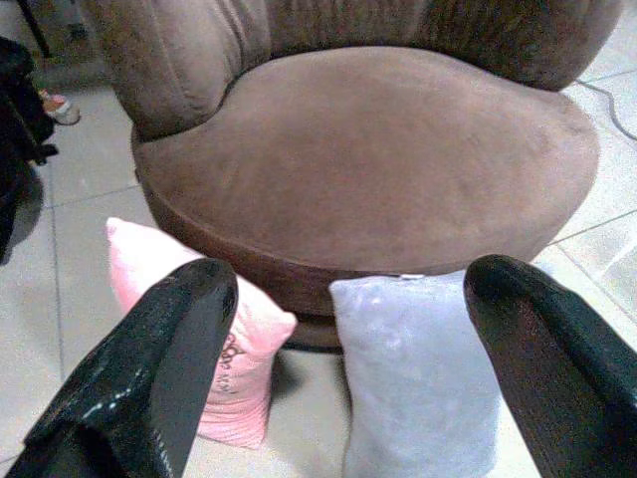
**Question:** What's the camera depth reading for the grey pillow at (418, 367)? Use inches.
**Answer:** Approximately 19.0 in.

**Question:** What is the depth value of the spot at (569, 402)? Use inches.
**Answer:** It's roughly 2.6 in from the lens.

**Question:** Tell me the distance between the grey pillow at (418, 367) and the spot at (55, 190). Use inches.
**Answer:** 39.9 in or so.

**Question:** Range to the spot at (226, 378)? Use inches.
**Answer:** 20.4 in.

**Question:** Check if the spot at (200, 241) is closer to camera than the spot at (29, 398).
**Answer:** yes

